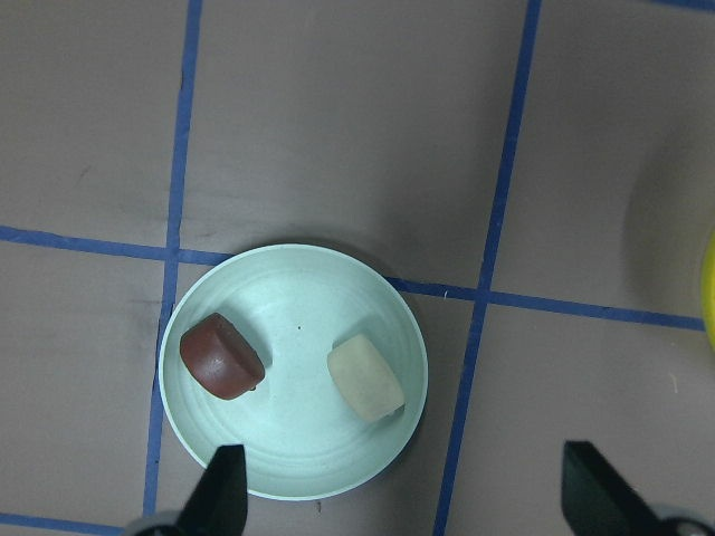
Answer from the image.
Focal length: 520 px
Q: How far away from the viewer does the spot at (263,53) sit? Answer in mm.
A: Depth: 374 millimetres.
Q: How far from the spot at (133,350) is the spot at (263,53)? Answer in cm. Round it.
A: About 25 centimetres, straight-line.
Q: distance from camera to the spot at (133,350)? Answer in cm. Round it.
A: Somewhere near 41 centimetres.
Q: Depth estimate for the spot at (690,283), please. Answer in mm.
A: The camera is 410 millimetres from the spot at (690,283).
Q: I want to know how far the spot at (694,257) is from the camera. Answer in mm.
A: Close to 407 millimetres.
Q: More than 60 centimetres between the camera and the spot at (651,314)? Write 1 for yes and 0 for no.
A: 0
